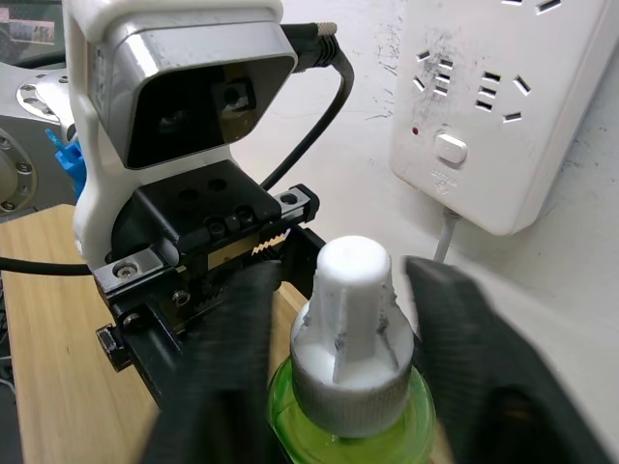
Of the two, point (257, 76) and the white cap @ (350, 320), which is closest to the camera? The white cap @ (350, 320)
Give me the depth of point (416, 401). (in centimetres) 9.3 cm
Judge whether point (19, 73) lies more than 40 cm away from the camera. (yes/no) No
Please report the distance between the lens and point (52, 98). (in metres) 0.184 m
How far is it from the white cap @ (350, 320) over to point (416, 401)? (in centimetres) 3.7 cm
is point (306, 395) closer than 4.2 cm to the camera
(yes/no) No
